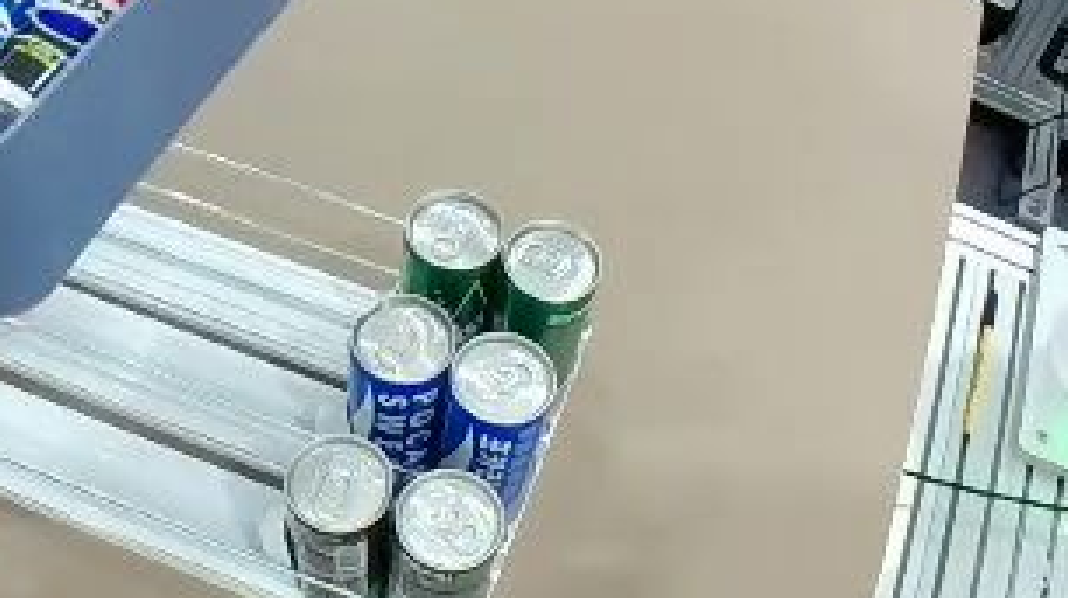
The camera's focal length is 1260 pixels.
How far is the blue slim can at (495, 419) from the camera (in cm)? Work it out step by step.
Physical size ≈ 5.0 cm
Opposite edges: (446, 407), (545, 432)
Size in the image = √((545 − 446)² + (432 − 407)²) = 102 px
Distance from the camera = focal length × physical size / size in the image = 1260 × 5.0 / 102 = 61.8 cm
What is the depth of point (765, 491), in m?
0.754
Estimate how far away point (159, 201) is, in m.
0.803
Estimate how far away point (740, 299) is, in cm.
81.4
